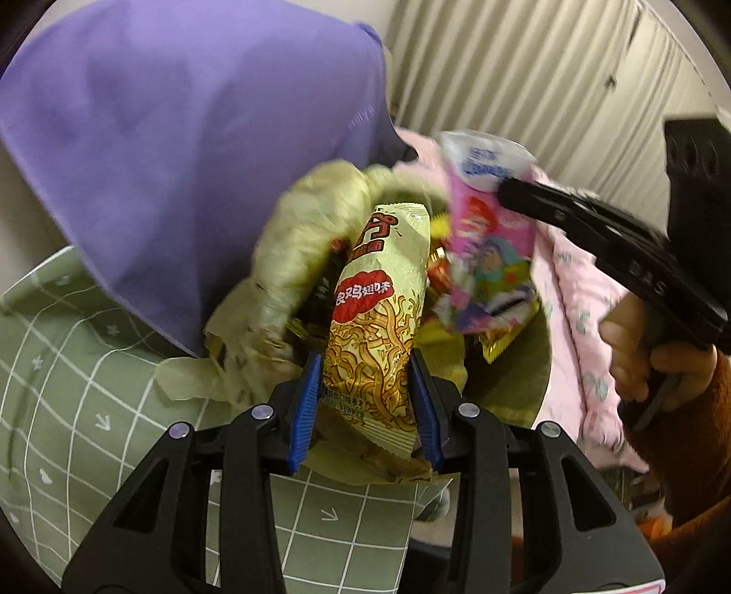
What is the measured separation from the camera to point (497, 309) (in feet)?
0.508

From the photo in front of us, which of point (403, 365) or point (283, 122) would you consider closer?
point (403, 365)

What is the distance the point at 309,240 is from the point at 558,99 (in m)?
2.017

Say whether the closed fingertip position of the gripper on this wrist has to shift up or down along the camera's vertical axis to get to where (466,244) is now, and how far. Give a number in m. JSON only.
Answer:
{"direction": "up", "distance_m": 0.060}

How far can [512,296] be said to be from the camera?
0.491 feet

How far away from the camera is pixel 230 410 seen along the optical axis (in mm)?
184

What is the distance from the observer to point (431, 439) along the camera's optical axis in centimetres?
7.4

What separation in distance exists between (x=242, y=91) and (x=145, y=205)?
123 mm

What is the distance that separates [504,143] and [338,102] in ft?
1.318

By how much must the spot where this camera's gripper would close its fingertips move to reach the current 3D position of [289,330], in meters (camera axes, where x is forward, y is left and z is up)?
(0.009, 0.037, 0.017)

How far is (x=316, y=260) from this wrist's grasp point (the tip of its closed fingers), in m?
0.063

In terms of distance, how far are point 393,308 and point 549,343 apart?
16.2 centimetres

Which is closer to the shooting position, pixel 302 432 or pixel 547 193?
pixel 302 432

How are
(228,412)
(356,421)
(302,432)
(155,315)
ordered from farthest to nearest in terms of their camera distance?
1. (228,412)
2. (155,315)
3. (356,421)
4. (302,432)

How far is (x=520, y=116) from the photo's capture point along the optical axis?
1309 mm

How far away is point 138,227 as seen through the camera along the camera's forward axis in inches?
5.11

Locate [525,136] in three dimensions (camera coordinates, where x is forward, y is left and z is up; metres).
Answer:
(1.399, -1.073, 1.042)

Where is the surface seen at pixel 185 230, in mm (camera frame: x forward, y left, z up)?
(166, 125, 46)

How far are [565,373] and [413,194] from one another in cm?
77.3

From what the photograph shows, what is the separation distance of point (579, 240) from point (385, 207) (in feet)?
0.329

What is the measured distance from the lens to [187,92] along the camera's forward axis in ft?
0.408

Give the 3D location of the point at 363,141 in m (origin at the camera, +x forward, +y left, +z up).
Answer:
(0.573, -0.003, 0.349)

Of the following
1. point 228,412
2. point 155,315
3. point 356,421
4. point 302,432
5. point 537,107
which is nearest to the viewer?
point 302,432

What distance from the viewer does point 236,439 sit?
63mm

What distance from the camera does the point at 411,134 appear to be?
1.131 m

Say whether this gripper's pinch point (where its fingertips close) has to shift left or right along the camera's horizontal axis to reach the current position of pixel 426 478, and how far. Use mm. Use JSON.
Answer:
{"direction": "right", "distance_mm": 35}
